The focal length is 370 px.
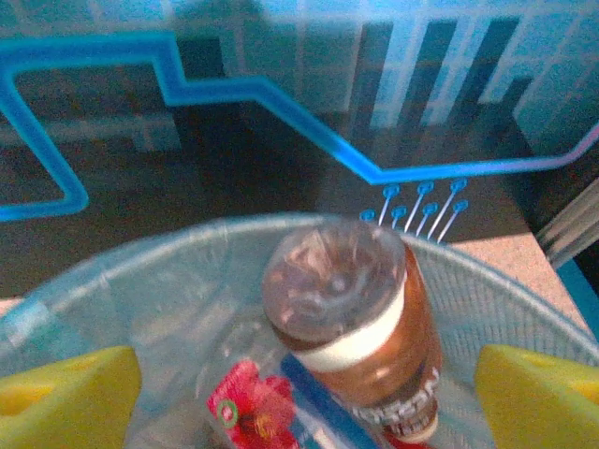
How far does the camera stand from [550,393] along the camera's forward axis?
6.7 centimetres

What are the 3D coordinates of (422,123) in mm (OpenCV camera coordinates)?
(100, -86, 301)

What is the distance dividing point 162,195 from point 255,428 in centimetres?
22.1

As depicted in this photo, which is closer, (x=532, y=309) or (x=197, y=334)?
(x=532, y=309)

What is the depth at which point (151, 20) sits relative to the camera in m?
0.20

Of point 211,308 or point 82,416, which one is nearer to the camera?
point 82,416

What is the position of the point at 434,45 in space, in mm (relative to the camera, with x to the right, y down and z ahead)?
(90, -122, 243)

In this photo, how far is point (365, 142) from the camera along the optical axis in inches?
12.19

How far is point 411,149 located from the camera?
0.32 m

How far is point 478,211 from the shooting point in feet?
1.42

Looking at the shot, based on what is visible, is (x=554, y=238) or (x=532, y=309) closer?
(x=532, y=309)

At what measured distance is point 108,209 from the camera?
326 millimetres

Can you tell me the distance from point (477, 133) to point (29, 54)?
13.04 inches

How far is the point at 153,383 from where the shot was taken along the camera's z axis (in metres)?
0.19

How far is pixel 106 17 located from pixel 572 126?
0.38 meters

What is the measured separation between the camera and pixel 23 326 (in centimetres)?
12.3

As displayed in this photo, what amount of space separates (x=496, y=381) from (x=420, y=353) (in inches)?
1.71
